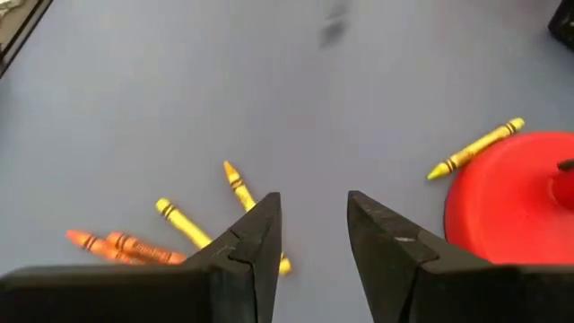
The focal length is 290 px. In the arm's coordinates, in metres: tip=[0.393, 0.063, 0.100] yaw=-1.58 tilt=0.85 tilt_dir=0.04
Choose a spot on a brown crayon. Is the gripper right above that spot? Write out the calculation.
Brown crayon: at (126, 242)
Where the gripper would land: (310, 258)
Error right in the image ≈ -0.125 m
Error up in the image ≈ 0.010 m
Image right, in the arm's axes = (cos(yaw), sin(yaw)) = (cos(-1.58), sin(-1.58)) = (-0.009, -1.000)
Image up, in the arm's axes = (-sin(yaw), cos(yaw)) = (1.000, -0.009)
Move = error right · image right + error up · image up = -0.125 · (-0.009, -1.000) + 0.010 · (1.000, -0.009) = (0.011, 0.125) m
New position = tip + move = (0.393, 0.063) + (0.011, 0.125) = (0.404, 0.188) m
Length of the move = √(0.011² + 0.125²) = 0.125 m
Lined up (within 0.02 m)? 0.125 ≥ 0.02, so no
